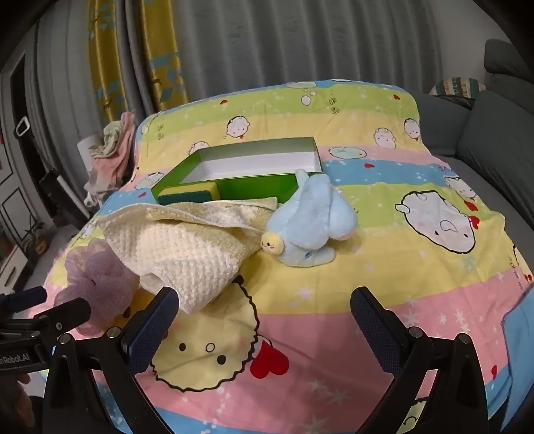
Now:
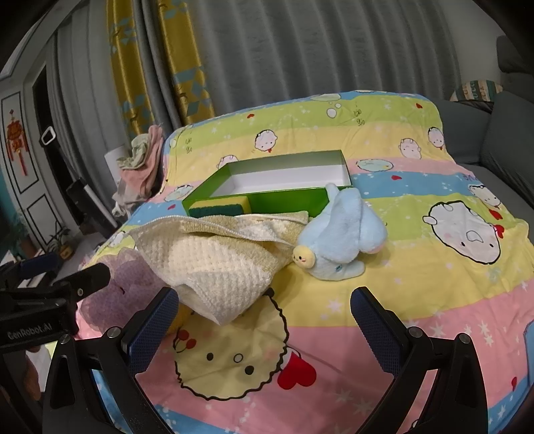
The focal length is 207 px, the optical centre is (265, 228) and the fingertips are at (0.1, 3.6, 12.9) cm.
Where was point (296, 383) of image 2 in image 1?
[269, 371]
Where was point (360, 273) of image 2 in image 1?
[330, 259]
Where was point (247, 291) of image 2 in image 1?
[214, 279]
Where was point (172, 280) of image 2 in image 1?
[139, 270]
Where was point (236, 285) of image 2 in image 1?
[203, 272]
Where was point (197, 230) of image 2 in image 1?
[164, 218]
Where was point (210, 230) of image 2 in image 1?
[177, 217]
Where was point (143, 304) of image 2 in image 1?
[113, 297]
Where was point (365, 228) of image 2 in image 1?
[335, 214]
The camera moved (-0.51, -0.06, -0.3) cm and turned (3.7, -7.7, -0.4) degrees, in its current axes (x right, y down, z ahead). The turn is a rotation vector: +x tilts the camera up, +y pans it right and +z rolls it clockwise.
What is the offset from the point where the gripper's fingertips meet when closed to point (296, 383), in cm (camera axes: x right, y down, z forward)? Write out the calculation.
Same point in image 1: (269, 371)
Lens distortion: too large to triangulate
Depth ≈ 13.4 cm
Right of the camera ≈ 2.6 cm
Down from the camera ≈ 12.7 cm
From the fingertips = (right, down, depth) − fingertips = (2.6, 12.7, 13.4) − (0.1, 3.6, 12.9) = (2.5, 9.1, 0.5) cm
Would the fingertips close on that exact spot? no
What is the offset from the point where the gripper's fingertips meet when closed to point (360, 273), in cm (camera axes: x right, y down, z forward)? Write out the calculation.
Same point in image 1: (330, 259)
Lens distortion: small
Corrected for the turn = (330, 259) rotated by (-3.7, 7.7, 0.4) degrees = (363, 276)
Shift in x = 363 − 360 = 3 px, too small to triangulate
Depth ≈ 21.7 cm
Right of the camera ≈ 11.1 cm
Down from the camera ≈ 5.1 cm
From the fingertips = (right, down, depth) − fingertips = (11.1, 5.1, 21.7) − (0.1, 3.6, 12.9) = (11.0, 1.5, 8.8) cm
Would the fingertips close on that exact spot? no
